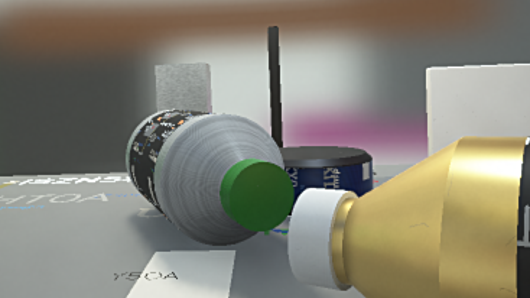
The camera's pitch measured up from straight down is 84°.
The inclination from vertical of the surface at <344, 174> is 0°.
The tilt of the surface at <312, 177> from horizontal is 90°.
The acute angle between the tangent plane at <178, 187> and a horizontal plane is 89°.
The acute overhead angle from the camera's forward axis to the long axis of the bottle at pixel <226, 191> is 23°.
